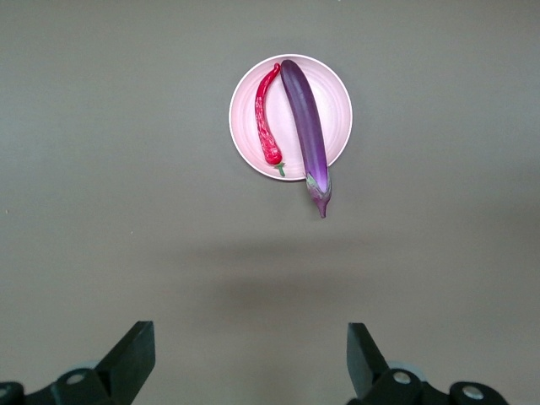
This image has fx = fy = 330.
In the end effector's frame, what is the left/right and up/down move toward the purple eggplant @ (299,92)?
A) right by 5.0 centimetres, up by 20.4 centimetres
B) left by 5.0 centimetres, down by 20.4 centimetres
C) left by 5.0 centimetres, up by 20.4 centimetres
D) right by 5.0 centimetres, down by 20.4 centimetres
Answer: A
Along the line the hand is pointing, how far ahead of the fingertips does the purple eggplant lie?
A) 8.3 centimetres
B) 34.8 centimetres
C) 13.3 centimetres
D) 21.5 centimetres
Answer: B
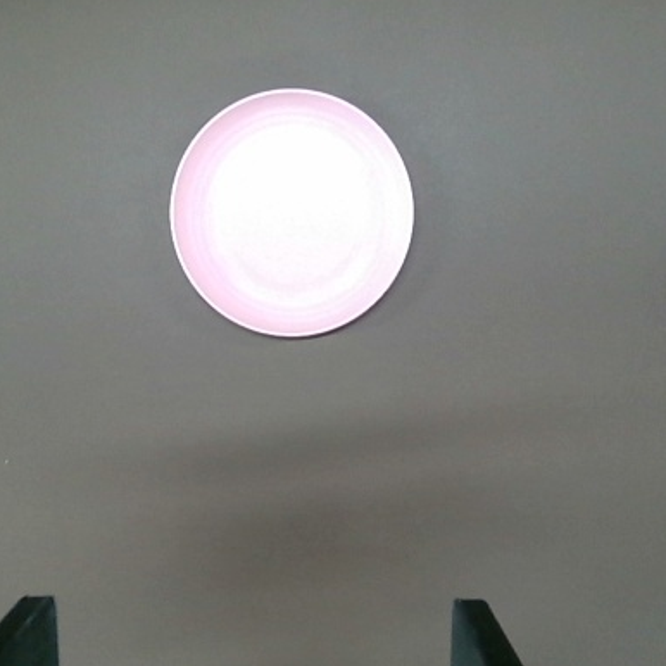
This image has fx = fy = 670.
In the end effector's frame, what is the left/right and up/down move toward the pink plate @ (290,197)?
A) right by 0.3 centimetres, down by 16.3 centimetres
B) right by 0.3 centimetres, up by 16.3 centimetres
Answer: B
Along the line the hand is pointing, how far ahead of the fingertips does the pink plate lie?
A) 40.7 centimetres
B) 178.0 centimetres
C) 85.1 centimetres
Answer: A
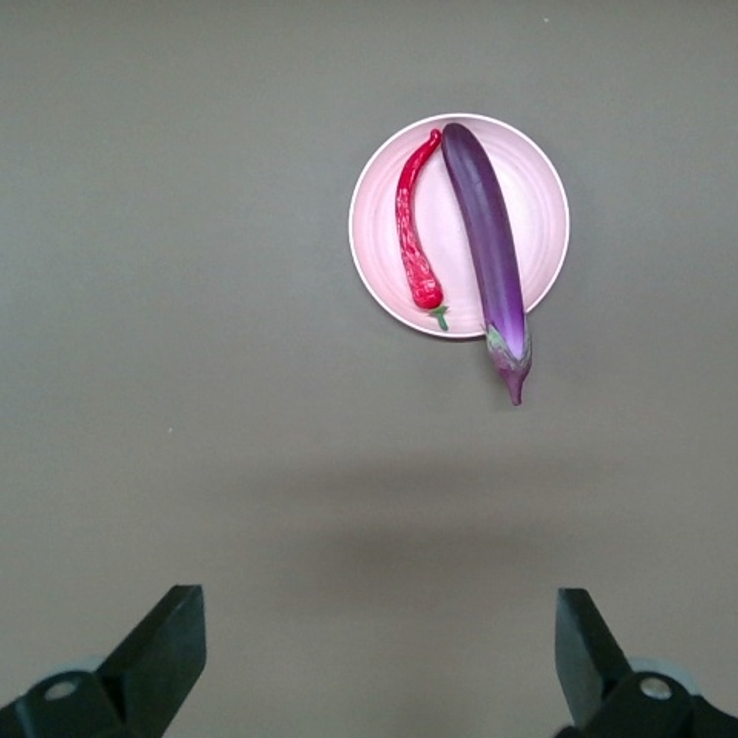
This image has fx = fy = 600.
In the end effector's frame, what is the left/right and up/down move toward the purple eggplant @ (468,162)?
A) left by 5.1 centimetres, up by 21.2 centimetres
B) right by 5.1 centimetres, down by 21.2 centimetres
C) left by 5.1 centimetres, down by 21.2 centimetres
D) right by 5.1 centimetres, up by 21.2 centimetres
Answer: D
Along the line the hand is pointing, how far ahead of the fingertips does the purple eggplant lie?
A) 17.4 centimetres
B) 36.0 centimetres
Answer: B
